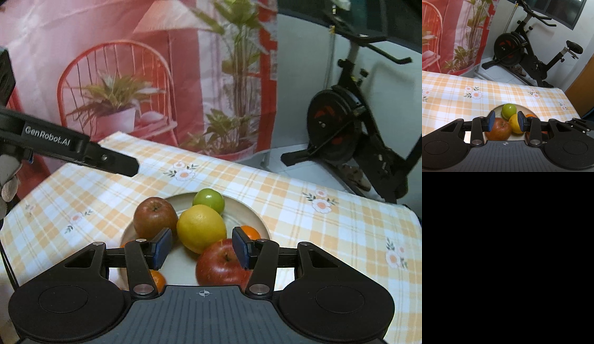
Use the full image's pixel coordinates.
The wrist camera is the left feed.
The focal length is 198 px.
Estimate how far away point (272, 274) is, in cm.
6.5
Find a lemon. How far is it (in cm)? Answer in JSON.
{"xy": [201, 228], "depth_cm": 21.6}
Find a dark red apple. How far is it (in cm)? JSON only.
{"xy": [155, 218], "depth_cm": 23.0}
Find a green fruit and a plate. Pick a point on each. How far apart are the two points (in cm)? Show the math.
Green fruit: at (209, 199), depth ≈ 26.4 cm
Plate: at (245, 211), depth ≈ 27.4 cm
Offset in the image plane ≈ 5.5 cm
Depth offset = 27.4 - 26.4 = 1.0 cm
Total distance = √(offset in the image plane² + depth offset²) = √(5.5² + 1.0²) = 5.6 cm
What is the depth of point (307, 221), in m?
0.275
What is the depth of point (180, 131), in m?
0.759
